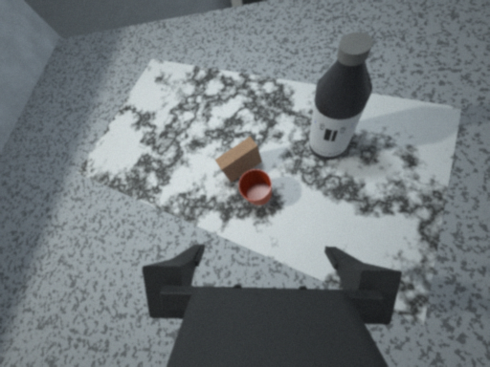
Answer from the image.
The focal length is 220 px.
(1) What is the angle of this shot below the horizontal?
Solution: 66 deg
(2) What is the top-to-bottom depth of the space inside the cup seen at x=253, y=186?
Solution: 44 mm
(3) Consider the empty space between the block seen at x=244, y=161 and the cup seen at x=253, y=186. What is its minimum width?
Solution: 23 mm
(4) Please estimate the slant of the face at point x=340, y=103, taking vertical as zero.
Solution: 26 deg
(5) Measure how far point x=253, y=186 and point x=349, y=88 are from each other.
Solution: 210 mm
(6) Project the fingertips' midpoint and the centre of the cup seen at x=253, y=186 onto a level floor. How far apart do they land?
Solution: 110 mm
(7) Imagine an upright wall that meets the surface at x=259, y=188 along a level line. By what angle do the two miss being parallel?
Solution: 90 deg
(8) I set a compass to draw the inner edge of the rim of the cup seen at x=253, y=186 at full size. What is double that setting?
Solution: 50 mm
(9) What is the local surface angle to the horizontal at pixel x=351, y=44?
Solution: 0 deg
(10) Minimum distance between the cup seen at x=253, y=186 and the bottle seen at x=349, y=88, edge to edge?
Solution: 93 mm
